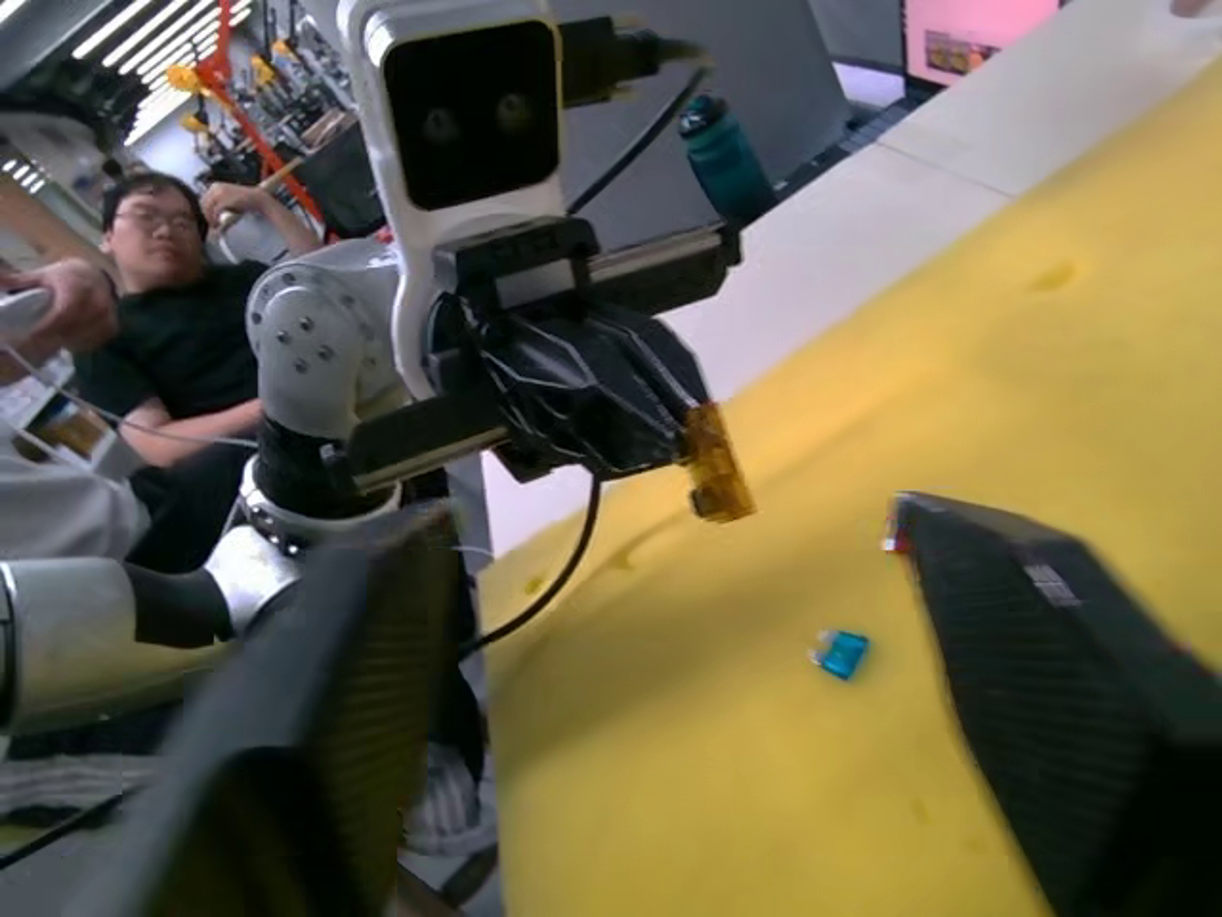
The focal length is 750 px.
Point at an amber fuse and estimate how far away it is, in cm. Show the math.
Pixel: (716, 467)
Endpoints: (688, 412), (729, 521)
Size in pixels = sqrt((729 - 688)^2 + (521 - 412)^2) = 116 px
Physical size ≈ 2.0 cm
Depth = focal length * physical size / size in pixels = 750 * 2.0 / 116 = 12.9 cm
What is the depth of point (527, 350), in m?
0.166
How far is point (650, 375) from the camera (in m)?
0.139
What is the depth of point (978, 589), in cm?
8.2
